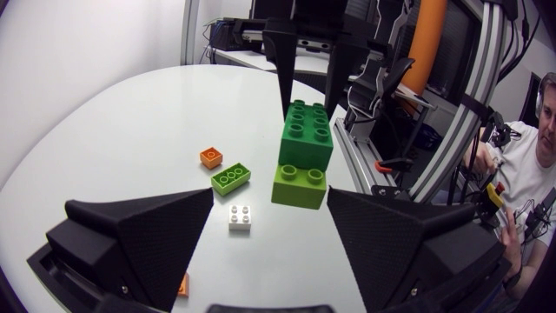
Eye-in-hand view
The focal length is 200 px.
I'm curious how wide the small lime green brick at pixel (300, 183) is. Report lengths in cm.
Just about 2.9 cm.
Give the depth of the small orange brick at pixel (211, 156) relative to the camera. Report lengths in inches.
Looks like 13.9 in.
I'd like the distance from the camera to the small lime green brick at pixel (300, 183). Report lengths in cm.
I'd say 11.0 cm.
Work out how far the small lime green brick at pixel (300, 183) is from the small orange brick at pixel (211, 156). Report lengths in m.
0.272 m or so.
